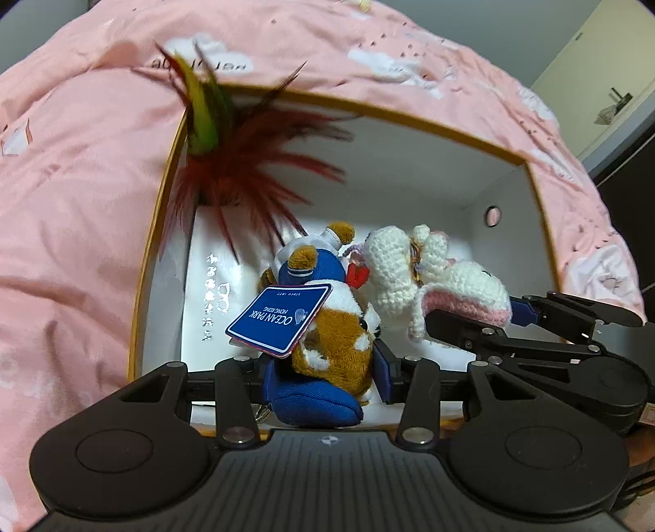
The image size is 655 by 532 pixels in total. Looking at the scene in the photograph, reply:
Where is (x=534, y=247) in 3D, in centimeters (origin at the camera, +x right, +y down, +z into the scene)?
(18.6, -2.3, 23.1)

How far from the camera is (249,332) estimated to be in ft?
0.414

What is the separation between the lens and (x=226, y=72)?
0.321 metres

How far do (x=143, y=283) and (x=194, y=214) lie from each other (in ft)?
0.369

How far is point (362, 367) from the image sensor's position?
4.96 inches

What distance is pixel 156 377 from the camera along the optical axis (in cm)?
8.0

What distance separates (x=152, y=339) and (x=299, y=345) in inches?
3.37

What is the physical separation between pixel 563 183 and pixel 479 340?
64.1 centimetres

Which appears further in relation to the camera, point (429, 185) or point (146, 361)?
point (429, 185)

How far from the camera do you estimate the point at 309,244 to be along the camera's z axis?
0.181m

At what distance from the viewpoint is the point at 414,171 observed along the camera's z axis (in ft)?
0.892

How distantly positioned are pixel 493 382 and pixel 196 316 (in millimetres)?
195

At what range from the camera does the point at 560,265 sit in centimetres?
33.1

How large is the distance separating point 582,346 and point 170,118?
373mm

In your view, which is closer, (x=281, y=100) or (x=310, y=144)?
(x=281, y=100)

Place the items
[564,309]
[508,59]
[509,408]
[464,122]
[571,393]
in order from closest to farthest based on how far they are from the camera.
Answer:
[509,408] < [571,393] < [564,309] < [464,122] < [508,59]

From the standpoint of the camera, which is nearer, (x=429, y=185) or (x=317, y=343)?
(x=317, y=343)

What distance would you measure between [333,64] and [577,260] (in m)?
0.475

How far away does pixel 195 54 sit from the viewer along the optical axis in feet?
1.017

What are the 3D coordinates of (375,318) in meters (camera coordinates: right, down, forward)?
(0.024, 0.023, 0.157)

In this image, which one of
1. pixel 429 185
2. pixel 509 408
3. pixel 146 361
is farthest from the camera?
pixel 429 185

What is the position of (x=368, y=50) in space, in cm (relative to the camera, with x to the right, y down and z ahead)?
(7.8, -44.1, 48.3)

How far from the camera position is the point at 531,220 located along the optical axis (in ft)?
0.769
